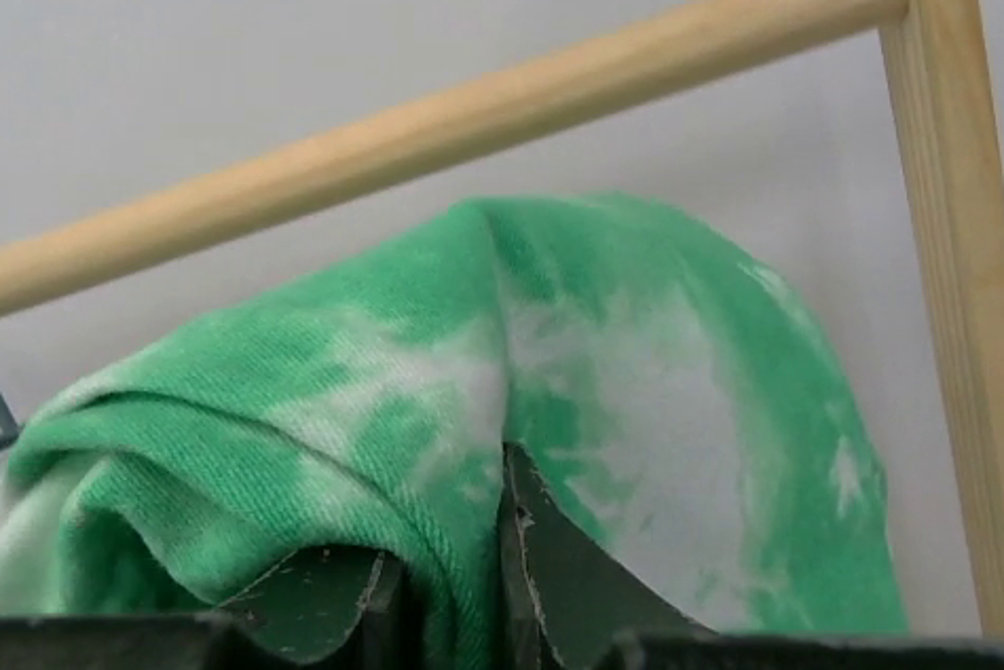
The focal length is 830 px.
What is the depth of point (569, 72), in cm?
28.6
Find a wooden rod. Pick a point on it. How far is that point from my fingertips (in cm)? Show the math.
Where the fingertips would meet: pixel (461, 462), depth ~ 14.9 cm
Wooden rod: pixel (816, 3), depth ~ 26.7 cm
Forward = object depth - fingertip depth = 26.7 - 14.9 = 11.8 cm
Right of the fingertips ~ 11.3 cm
Down from the fingertips ~ -13.3 cm
Distance = sqrt(forward**2 + right**2 + down**2) = sqrt(11.8**2 + 11.3**2 + (-13.3)**2) = 21.1 cm
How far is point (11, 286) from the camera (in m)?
0.345
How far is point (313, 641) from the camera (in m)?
0.067
